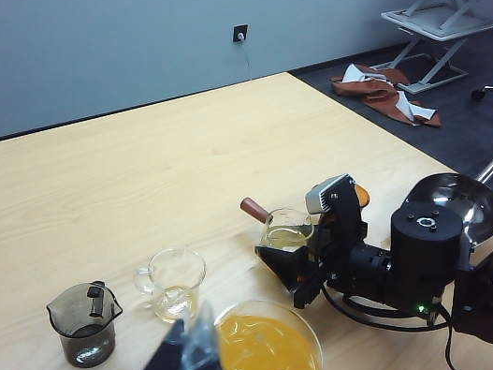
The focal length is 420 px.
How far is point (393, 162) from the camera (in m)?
0.762
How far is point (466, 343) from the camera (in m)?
0.478
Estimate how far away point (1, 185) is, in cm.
60.9
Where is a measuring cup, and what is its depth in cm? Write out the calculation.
Location: (83, 311)
Edges: (74, 287), (105, 359)
Size in pixels = sqrt((105 - 74)^2 + (359 - 287)^2) = 78 px
Physical size ≈ 7.7 cm
Depth = focal length * physical size / size in pixels = 420 * 7.7 / 78 = 41.5 cm
